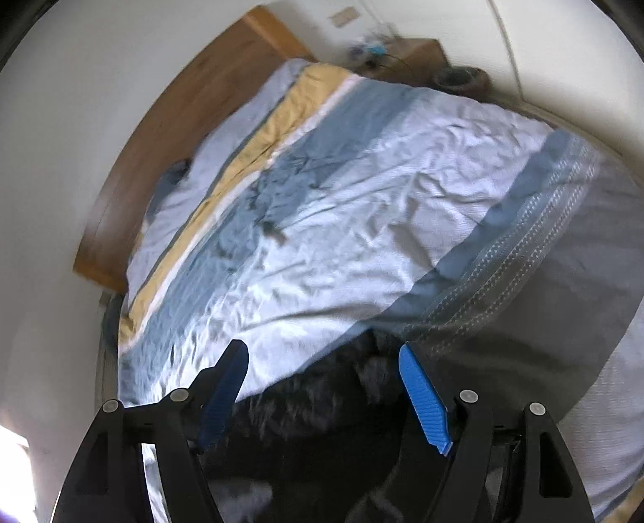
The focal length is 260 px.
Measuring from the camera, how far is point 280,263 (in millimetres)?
506

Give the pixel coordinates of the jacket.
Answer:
[318, 429]

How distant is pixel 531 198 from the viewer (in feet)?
0.82

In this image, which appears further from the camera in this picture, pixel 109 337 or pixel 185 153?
pixel 109 337

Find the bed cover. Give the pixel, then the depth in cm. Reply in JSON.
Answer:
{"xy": [359, 208], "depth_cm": 44.1}

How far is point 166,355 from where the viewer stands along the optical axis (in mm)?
681

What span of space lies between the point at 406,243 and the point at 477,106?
0.33 m

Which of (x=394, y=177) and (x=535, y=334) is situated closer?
(x=535, y=334)

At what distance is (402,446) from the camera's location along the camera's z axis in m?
0.20

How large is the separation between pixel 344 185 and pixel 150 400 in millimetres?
926

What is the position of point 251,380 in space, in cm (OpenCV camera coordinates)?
(-12.9, 21.5, 42.3)

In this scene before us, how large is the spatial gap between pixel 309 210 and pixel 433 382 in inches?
18.85

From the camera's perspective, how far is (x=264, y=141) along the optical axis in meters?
0.86

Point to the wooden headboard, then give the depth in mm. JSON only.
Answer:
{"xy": [192, 104], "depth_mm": 953}

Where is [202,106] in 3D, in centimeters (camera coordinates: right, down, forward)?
(-56.9, -75.5, 97.8)

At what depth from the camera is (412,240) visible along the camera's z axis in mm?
348

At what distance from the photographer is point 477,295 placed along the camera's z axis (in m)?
0.26

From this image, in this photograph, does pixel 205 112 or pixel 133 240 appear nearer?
pixel 205 112

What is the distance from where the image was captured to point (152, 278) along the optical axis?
1039 mm

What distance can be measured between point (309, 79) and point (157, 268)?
1.03 meters
